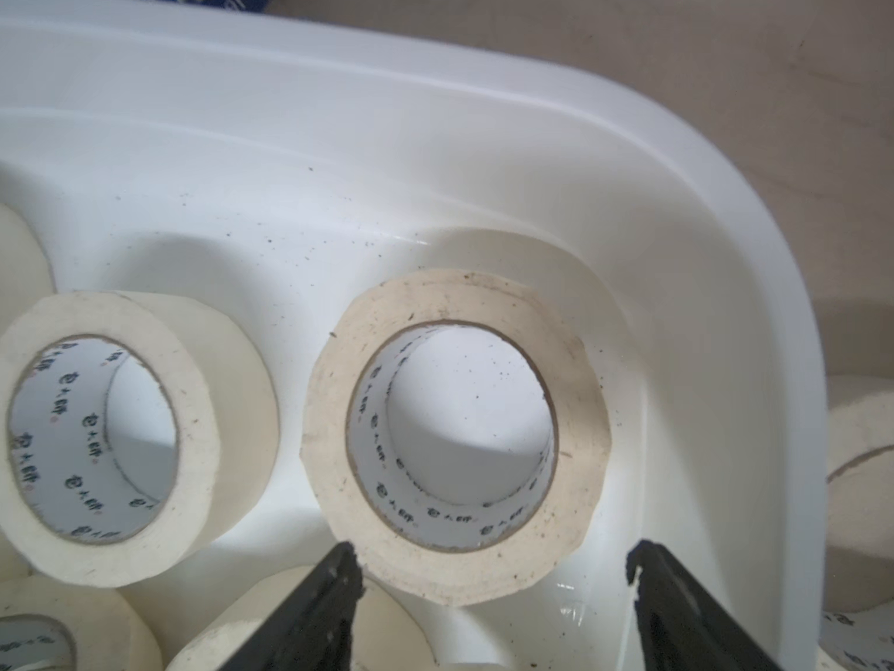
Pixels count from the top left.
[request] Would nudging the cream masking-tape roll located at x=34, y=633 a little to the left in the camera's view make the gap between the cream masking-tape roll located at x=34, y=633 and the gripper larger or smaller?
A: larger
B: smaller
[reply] A
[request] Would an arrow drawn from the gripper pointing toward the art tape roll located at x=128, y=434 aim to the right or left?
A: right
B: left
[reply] B
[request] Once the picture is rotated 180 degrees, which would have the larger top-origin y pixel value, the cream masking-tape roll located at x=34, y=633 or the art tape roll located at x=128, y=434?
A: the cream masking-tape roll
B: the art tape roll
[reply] B
